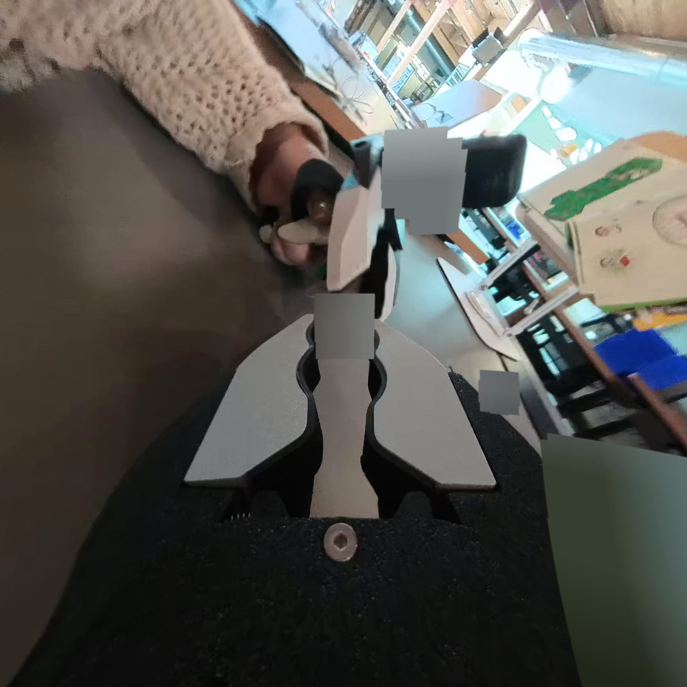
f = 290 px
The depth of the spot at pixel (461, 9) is 4929 mm.
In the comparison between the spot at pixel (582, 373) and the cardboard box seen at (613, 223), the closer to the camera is the cardboard box seen at (613, 223).
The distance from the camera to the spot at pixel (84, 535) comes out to 92 mm.
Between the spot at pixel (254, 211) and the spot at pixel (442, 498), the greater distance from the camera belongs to the spot at pixel (254, 211).
